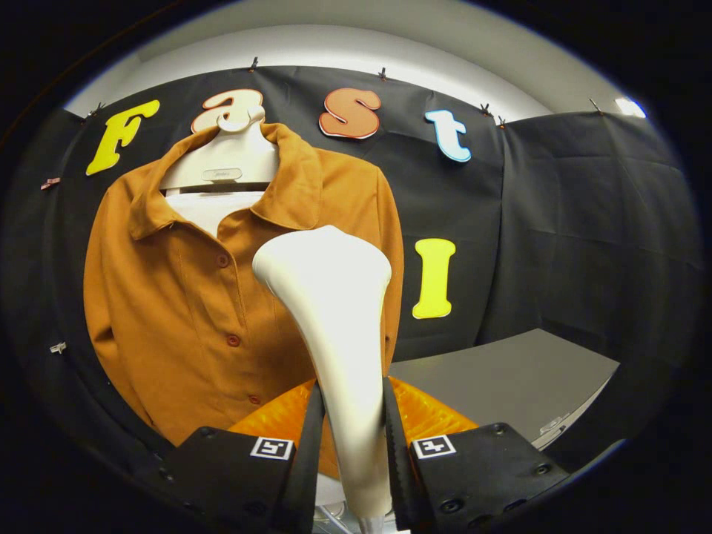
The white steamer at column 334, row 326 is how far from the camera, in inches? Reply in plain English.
The white steamer at column 334, row 326 lies at roughly 4.8 inches from the camera.

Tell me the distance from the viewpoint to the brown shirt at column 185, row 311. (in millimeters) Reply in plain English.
Along the camera's viewing axis, the brown shirt at column 185, row 311 is 214 millimeters out.

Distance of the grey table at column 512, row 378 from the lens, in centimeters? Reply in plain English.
From the lens, the grey table at column 512, row 378 is about 32.5 centimeters away.

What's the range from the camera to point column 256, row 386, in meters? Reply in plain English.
Point column 256, row 386 sits 0.237 meters from the camera.

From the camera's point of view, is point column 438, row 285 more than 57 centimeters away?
yes

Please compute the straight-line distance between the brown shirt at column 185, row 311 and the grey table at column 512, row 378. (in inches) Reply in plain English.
The distance from the brown shirt at column 185, row 311 to the grey table at column 512, row 378 is 20.2 inches.

